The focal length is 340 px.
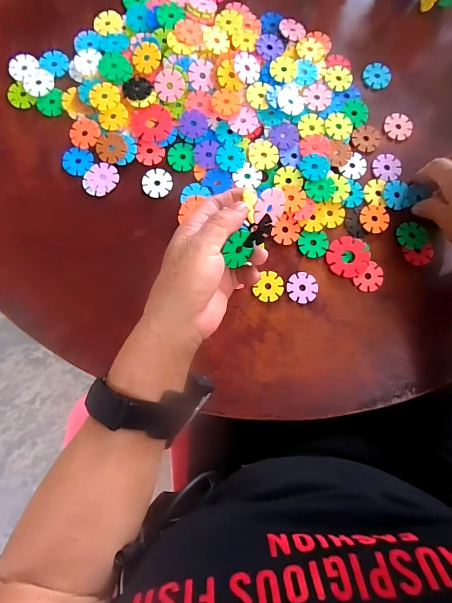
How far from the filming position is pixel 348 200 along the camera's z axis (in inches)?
14.36

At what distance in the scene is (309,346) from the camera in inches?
13.53

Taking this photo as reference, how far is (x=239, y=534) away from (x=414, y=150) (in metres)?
0.410

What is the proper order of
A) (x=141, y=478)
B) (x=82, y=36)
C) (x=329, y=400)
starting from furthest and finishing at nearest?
(x=82, y=36), (x=329, y=400), (x=141, y=478)

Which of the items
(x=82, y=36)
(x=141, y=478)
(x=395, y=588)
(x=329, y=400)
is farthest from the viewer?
(x=82, y=36)

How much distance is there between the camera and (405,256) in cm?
36.0

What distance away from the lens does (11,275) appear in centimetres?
34.2

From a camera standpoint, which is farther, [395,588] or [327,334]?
[327,334]

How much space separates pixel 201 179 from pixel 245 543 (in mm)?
322

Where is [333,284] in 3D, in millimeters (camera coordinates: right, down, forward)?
(112, -18, 354)

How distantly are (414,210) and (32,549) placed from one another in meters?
0.438

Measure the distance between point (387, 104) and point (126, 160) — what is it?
0.993ft

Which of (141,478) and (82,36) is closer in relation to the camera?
(141,478)

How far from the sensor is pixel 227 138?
14.52 inches

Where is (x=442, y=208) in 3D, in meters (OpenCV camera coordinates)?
(0.204, -0.088, 0.321)

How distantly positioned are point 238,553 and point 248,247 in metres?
0.210

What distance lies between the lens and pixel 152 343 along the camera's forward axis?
234 millimetres

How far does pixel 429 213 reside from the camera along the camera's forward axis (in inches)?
13.33

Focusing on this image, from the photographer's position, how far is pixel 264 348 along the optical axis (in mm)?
341

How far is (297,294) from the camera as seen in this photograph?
350 millimetres

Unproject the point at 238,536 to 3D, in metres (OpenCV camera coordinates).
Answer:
(0.008, 0.152, 0.218)

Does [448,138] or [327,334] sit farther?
[448,138]

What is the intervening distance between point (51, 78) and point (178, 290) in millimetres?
317
